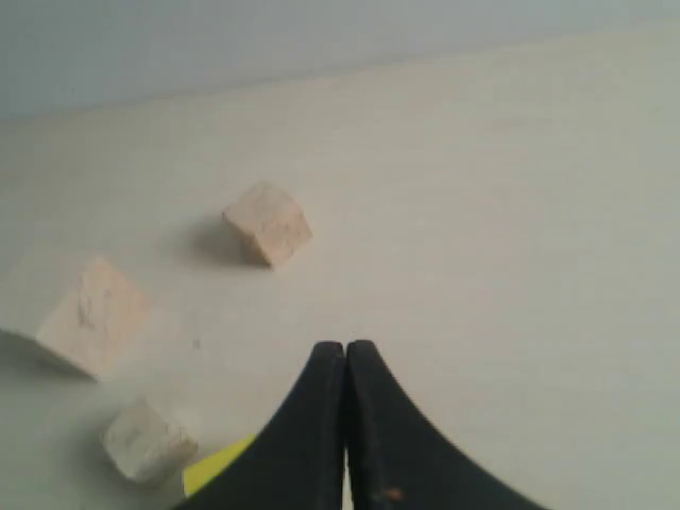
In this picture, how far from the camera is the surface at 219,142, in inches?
Depth: 23.9 inches.
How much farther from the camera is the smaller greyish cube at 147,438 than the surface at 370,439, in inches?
It's 10.2 inches deeper.
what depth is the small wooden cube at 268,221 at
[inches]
16.6 inches.
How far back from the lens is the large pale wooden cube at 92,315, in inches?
I'd say 16.1 inches.
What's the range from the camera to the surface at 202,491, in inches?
Somewhere near 2.6 inches.
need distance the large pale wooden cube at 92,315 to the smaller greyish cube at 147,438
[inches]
Straight line: 4.7 inches.
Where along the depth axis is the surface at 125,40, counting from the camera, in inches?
Looks like 25.3 inches.
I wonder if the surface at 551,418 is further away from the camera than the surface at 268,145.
no
